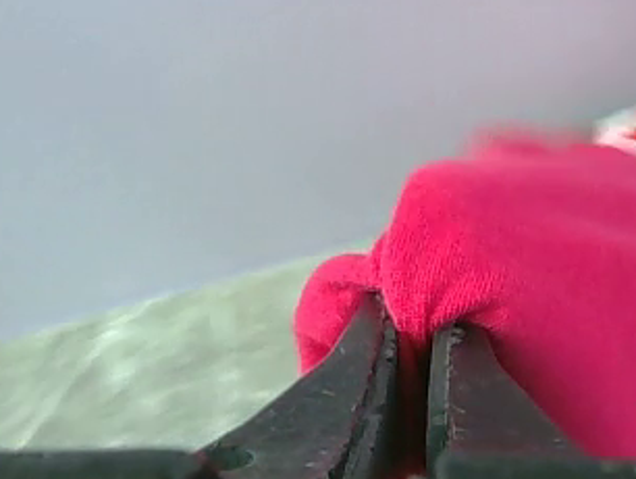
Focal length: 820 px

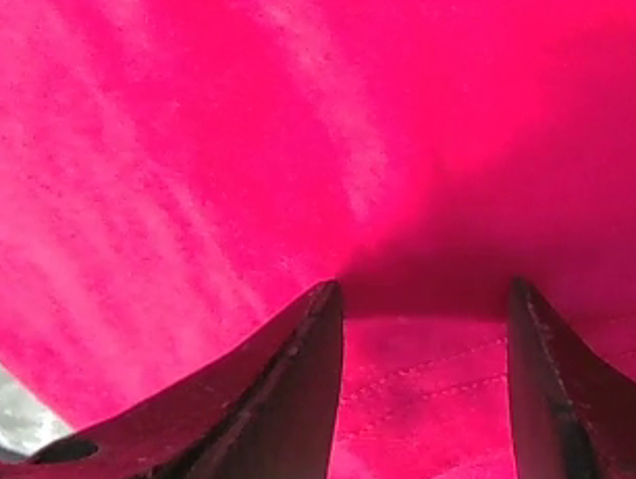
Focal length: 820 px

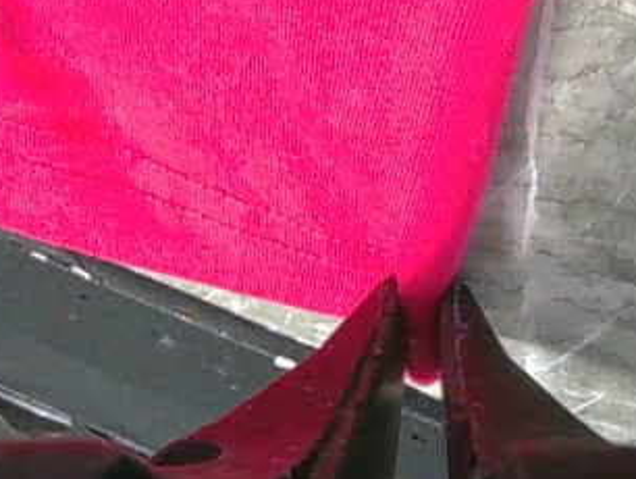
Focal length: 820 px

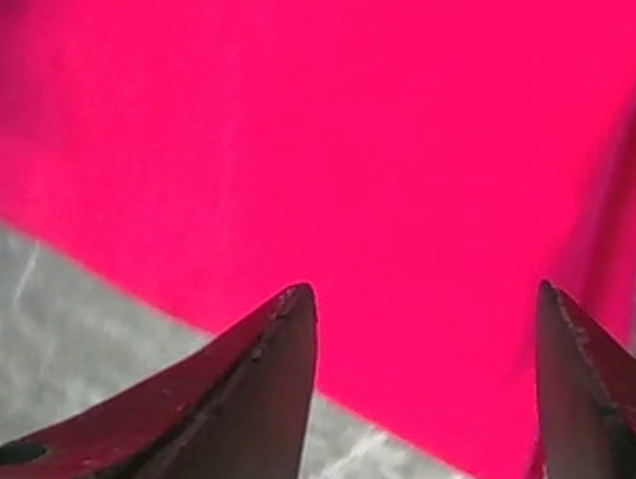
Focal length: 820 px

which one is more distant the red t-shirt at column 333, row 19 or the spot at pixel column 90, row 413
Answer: My answer is the red t-shirt at column 333, row 19.
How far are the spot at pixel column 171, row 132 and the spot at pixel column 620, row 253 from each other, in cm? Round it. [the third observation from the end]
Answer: They're about 8 cm apart.
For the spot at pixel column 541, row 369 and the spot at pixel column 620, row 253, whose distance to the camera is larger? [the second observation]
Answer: I think the spot at pixel column 620, row 253.
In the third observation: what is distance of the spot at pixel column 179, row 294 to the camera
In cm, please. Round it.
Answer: It's about 19 cm away.
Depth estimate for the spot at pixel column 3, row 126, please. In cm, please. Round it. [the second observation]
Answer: The spot at pixel column 3, row 126 sits about 17 cm away.
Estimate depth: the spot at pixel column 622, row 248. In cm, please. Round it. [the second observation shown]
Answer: That's 13 cm.
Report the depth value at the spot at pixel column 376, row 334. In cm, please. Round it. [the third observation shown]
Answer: Somewhere near 12 cm.
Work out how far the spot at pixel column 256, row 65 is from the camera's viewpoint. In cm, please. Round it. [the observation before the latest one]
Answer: 12 cm from the camera.
